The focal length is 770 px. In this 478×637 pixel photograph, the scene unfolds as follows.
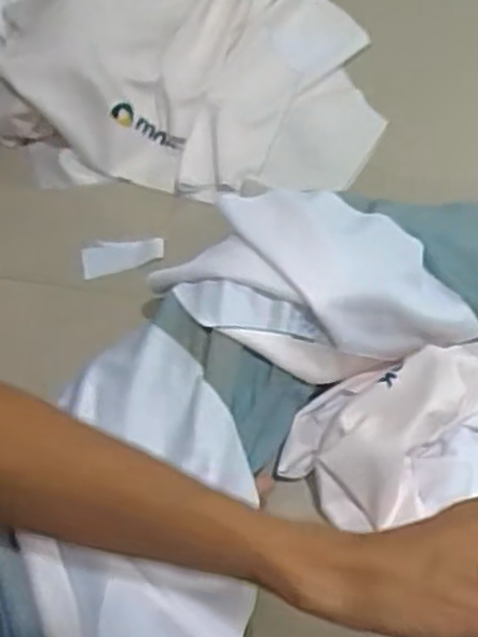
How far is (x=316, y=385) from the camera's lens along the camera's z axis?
584mm

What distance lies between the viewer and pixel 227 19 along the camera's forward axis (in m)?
0.80

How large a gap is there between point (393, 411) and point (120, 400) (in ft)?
0.62

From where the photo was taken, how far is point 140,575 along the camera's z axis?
1.528ft

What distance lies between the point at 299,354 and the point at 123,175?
0.996 ft

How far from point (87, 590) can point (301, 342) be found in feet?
0.70

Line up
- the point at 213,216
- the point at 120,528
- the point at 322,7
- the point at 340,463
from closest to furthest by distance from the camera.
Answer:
the point at 120,528 → the point at 340,463 → the point at 213,216 → the point at 322,7

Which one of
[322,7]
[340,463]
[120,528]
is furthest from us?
[322,7]

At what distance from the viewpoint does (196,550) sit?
1.177 ft

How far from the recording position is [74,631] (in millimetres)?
451

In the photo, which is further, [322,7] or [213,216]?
[322,7]

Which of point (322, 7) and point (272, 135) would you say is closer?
point (272, 135)

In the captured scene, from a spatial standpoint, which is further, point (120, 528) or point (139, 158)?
point (139, 158)

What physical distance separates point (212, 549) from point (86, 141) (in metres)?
0.49

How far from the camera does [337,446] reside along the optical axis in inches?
21.28

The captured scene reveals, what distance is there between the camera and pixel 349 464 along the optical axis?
0.53m

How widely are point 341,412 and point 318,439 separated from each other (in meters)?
0.04

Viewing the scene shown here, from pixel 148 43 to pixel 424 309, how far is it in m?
0.38

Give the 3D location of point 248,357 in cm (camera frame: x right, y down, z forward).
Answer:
(0.9, 2.9, 53.8)

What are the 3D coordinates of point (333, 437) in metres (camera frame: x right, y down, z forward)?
(0.069, 0.087, 0.549)

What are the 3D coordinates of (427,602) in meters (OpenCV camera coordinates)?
(0.080, 0.121, 0.309)

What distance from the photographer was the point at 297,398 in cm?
56.7

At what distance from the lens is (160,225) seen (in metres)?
0.72
